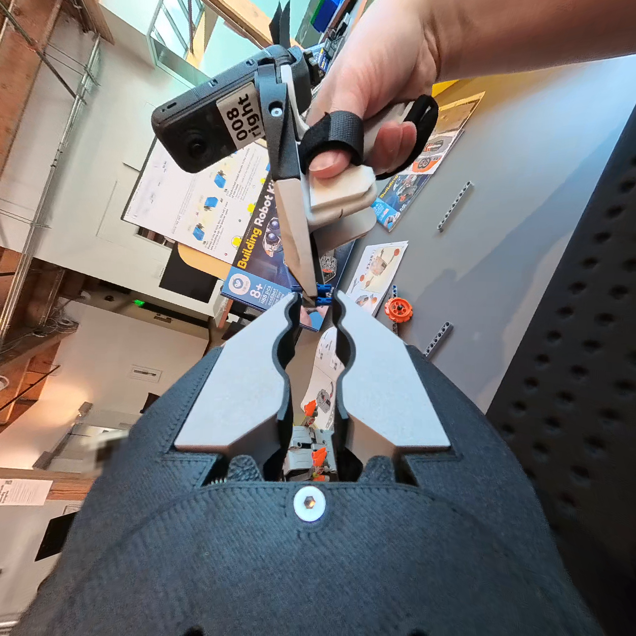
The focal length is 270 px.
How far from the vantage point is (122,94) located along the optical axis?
3615 mm

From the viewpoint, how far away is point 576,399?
0.193 metres

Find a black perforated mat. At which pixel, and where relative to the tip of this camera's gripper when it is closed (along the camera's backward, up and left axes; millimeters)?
(585, 309), offset (-53, -8, -207)

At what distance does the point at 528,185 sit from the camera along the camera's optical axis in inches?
11.85

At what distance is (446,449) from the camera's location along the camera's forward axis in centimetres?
6.3

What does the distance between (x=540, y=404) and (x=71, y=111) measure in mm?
4965

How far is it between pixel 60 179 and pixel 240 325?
384.3 cm

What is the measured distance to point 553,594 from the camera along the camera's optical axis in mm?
43

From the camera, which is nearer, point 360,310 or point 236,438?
point 236,438

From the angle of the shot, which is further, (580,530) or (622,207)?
(622,207)

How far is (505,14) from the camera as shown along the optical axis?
6.29 inches

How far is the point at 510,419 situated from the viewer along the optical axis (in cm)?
22.3

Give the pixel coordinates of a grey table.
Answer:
(499, 292)

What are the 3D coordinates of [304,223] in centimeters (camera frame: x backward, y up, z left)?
(-14.5, 5.1, 0.7)

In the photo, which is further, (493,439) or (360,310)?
(360,310)

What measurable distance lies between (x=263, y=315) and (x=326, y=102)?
5.62 inches

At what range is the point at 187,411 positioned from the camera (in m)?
0.072

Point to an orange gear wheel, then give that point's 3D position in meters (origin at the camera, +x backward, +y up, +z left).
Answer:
(398,309), at (-0.385, 0.013, -0.116)

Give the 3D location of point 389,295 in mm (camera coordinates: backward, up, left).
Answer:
(-423, 36, -114)

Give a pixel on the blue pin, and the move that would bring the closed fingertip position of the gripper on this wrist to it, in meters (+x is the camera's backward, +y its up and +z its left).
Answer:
[323,292], offset (-0.002, 0.000, -0.004)

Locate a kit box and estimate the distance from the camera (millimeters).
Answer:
(261, 261), 562 millimeters

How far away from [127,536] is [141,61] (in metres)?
5.549
